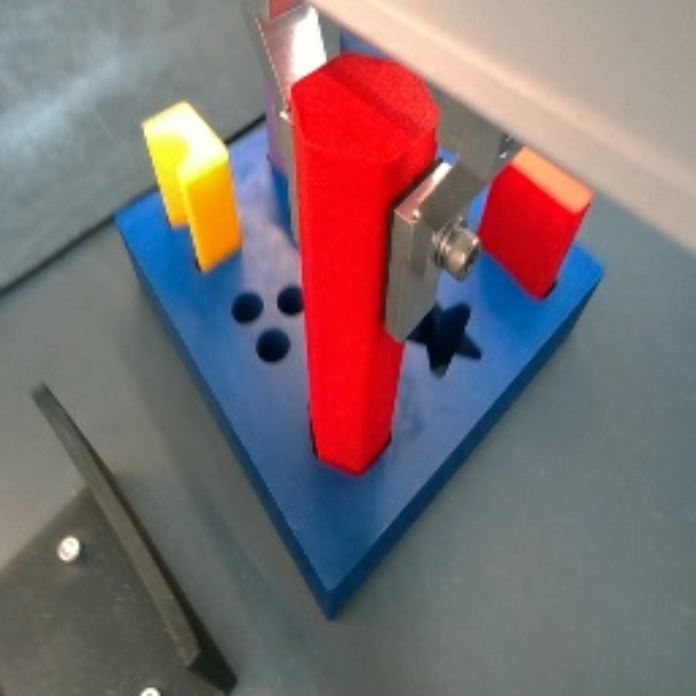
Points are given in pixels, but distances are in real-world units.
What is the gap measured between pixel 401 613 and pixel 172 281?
0.634 ft

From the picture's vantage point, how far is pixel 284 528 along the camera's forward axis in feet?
0.693

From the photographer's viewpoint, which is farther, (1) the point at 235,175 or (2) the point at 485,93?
(1) the point at 235,175

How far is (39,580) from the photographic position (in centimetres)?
22.0

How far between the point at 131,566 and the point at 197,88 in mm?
305

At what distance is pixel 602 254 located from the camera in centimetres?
34.2

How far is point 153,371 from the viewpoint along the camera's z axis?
286mm

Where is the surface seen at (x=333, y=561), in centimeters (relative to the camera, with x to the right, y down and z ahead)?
(-0.3, 7.1, 18.6)

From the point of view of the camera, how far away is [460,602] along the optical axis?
22.6 centimetres

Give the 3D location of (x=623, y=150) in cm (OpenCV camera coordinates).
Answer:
(4.2, -2.2, 6.2)

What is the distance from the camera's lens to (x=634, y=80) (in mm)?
58

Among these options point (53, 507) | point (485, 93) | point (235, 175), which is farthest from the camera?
point (235, 175)

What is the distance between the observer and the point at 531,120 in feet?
0.230

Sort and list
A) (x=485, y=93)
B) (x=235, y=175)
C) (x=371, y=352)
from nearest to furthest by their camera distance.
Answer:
(x=485, y=93)
(x=371, y=352)
(x=235, y=175)

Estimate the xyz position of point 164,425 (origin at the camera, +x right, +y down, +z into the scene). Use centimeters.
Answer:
(-11.2, 3.7, 26.9)

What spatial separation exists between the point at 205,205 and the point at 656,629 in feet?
0.975

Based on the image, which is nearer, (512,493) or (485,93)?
(485,93)

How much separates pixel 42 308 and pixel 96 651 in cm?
19.4

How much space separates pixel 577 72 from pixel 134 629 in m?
0.245

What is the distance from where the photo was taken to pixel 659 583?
0.761 ft

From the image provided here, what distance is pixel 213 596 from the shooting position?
225mm

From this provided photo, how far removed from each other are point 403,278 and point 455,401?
0.367 ft
